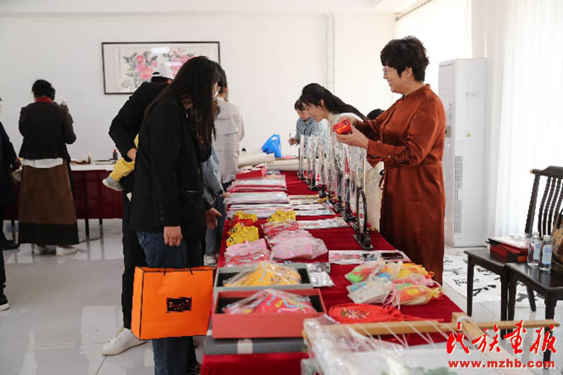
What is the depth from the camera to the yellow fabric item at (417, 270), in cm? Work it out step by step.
Edges: (398, 272), (432, 273)
True span across the view ≈ 10.1 cm
Span in the image = √((432 - 398)² + (273 - 272)²) = 34 px
Focal length ≈ 510 px
Depth = focal length · true span / span in the image = 510 · 10.1 / 34 = 151.5 cm
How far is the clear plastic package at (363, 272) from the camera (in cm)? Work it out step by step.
Edges: (347, 280), (382, 259)
True span across the view ≈ 12.2 cm
Span in the image = √((382 - 347)² + (280 - 259)²) = 41 px
Depth = focal length · true span / span in the image = 510 · 12.2 / 41 = 151.8 cm
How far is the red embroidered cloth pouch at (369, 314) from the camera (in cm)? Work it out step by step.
Edges: (332, 318), (421, 318)
True span across the view ≈ 21.4 cm
Span in the image = 421 - 332 = 89 px
Depth = focal length · true span / span in the image = 510 · 21.4 / 89 = 122.6 cm
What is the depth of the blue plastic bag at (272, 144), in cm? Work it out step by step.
Edges: (275, 133), (275, 157)
True span across the view ≈ 24.5 cm
Span in the image = 157 - 133 = 24 px
Depth = focal length · true span / span in the image = 510 · 24.5 / 24 = 520.6 cm
